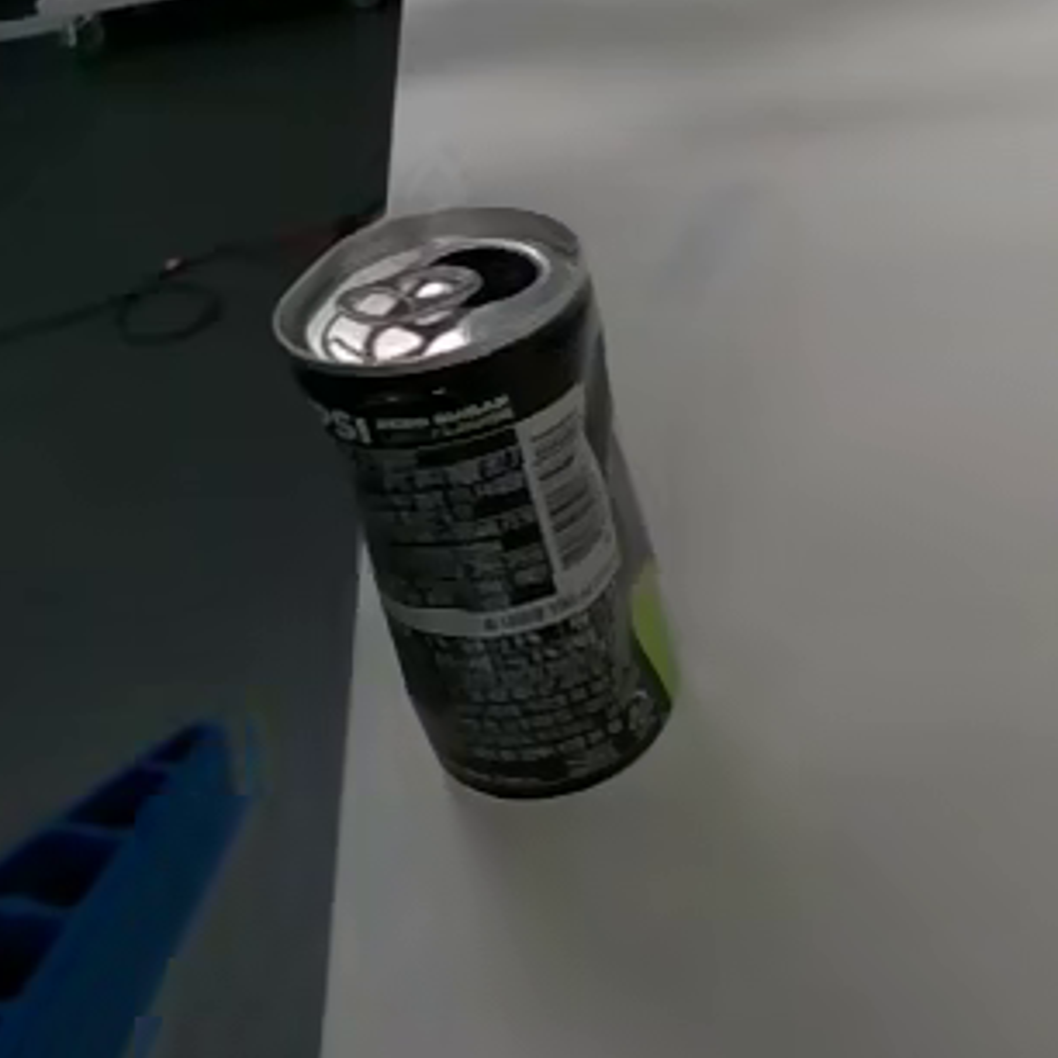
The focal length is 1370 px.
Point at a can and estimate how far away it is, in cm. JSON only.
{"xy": [496, 513], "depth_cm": 22.0}
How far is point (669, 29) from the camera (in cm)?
62.0
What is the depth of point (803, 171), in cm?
47.9
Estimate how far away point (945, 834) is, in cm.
24.3
